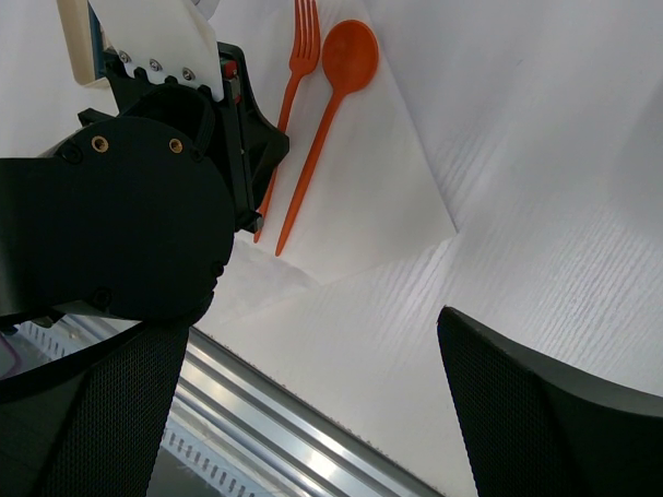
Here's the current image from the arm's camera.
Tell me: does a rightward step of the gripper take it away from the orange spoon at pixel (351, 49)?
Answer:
no
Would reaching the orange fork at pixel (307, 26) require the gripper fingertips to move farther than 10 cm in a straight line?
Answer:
yes
